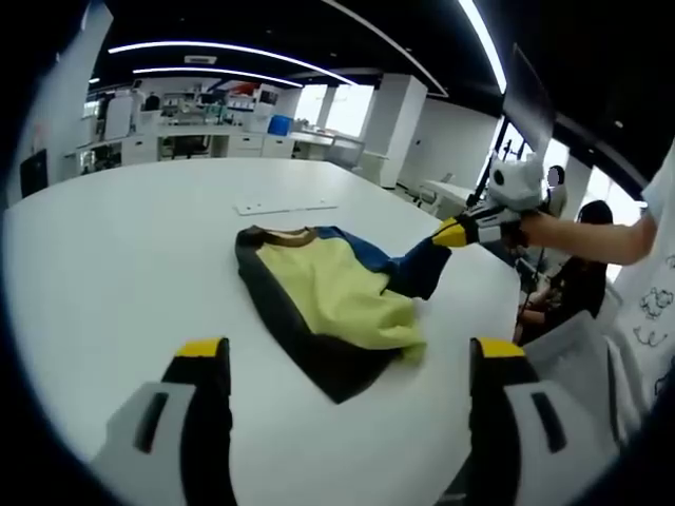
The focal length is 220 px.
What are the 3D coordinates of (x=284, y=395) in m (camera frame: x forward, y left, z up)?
(0.176, 0.062, -0.145)

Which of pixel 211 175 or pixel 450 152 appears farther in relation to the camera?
pixel 450 152

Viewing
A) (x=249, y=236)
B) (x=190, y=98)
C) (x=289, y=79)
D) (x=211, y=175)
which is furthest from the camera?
(x=289, y=79)

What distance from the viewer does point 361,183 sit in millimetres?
1014

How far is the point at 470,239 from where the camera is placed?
0.270 meters

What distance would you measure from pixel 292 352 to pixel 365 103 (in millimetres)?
6037

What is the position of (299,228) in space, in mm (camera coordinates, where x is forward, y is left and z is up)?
(480, 106, 43)

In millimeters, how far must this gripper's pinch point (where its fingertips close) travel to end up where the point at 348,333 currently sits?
107

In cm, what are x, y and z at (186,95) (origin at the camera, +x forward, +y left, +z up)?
(379.3, 445.9, 421.8)

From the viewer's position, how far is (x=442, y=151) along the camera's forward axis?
14.508 feet

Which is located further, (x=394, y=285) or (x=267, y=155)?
(x=267, y=155)

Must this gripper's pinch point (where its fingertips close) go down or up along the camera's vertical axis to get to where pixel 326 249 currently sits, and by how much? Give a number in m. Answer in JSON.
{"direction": "up", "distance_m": 0.048}

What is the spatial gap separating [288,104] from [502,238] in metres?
7.843

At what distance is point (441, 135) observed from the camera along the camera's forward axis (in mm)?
4336

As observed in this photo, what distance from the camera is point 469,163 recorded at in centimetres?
409.9

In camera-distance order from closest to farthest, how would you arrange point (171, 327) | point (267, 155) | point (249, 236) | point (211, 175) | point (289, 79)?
1. point (171, 327)
2. point (249, 236)
3. point (211, 175)
4. point (267, 155)
5. point (289, 79)

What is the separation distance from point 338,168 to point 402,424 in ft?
4.011

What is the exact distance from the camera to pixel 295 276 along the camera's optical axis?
316mm

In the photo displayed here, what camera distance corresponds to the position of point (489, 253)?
2.400 ft

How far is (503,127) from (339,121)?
219.93 inches

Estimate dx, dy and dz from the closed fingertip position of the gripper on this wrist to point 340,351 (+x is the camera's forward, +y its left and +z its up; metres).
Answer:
(0.101, 0.005, -0.063)

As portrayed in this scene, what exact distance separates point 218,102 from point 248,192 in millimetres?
6225

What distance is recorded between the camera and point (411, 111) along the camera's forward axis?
12.725ft

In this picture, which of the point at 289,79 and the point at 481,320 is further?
the point at 289,79

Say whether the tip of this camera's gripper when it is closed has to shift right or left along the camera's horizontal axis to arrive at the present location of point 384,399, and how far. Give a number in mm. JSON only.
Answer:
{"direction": "right", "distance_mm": 43}

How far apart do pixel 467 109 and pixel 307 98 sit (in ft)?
15.772

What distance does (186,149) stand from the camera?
225.1 cm
